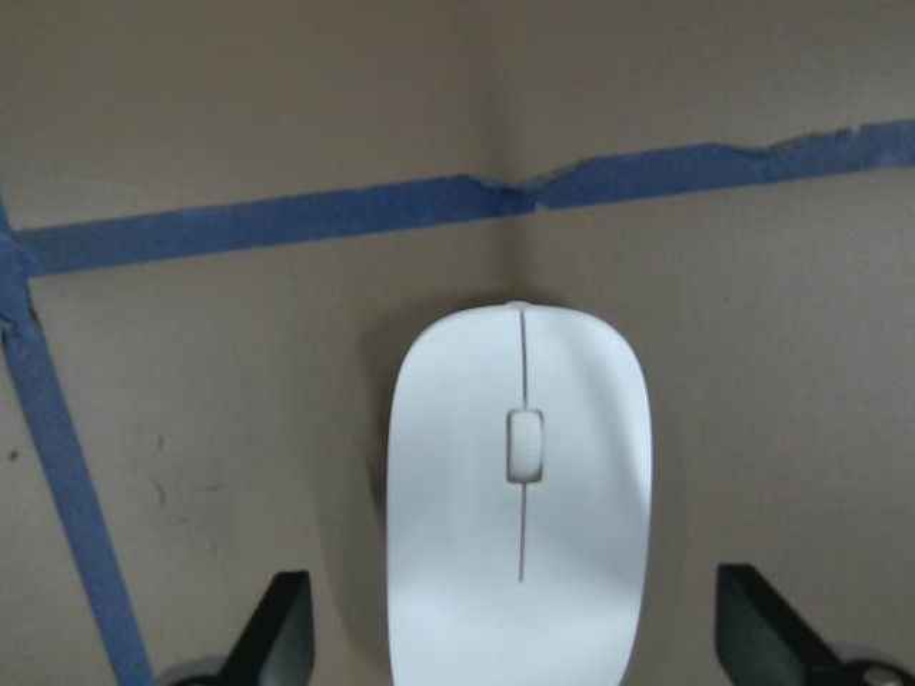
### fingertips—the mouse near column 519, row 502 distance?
Around 1.1 in

